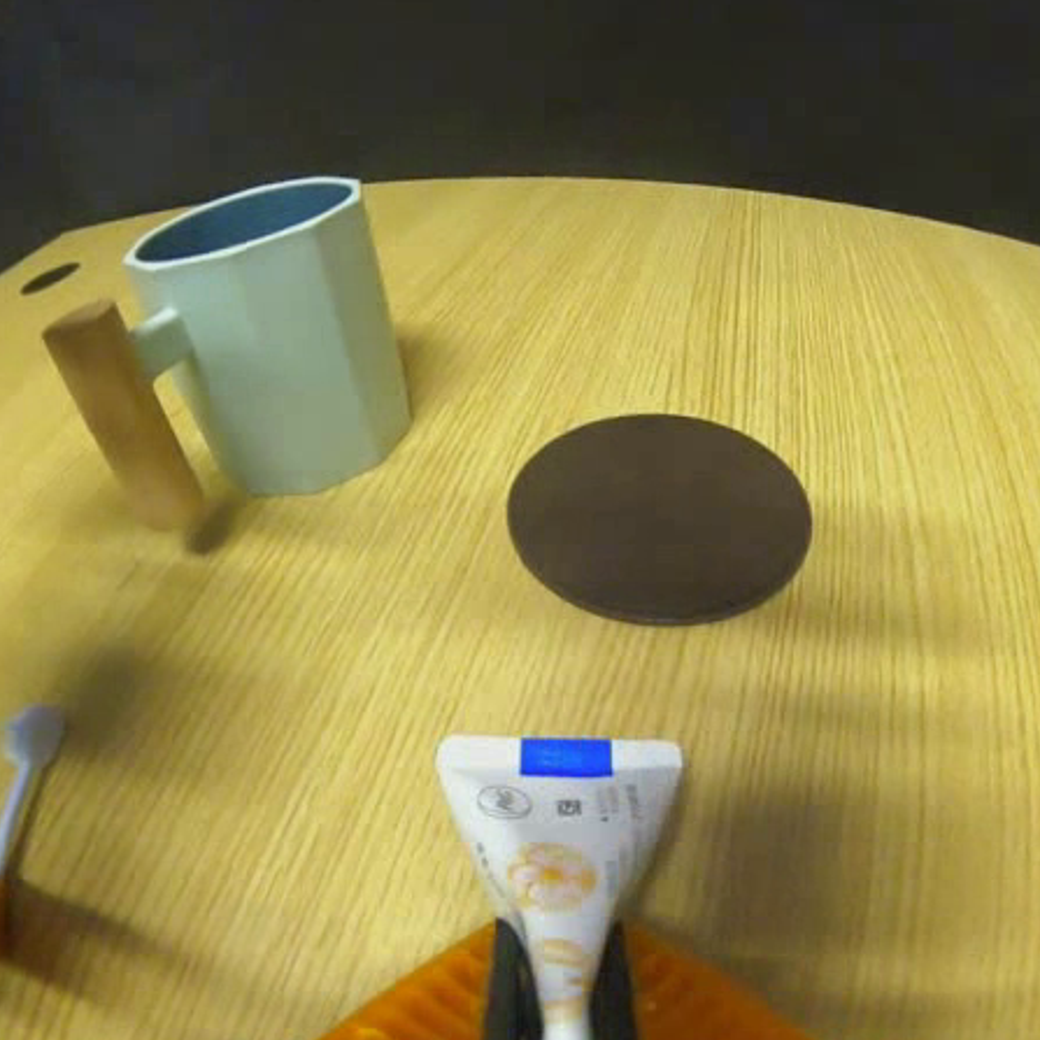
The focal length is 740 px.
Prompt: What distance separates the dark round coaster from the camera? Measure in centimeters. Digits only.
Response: 20.5

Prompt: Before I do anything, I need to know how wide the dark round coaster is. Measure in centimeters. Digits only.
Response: 8.7

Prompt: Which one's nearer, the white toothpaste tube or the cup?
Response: white toothpaste tube

